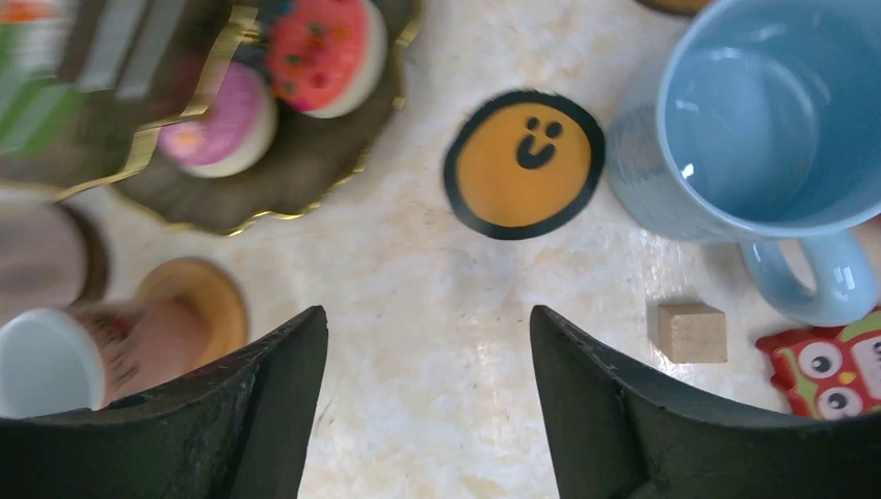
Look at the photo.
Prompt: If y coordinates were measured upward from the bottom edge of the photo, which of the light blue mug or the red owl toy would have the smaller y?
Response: the red owl toy

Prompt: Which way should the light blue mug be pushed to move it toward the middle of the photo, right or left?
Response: left

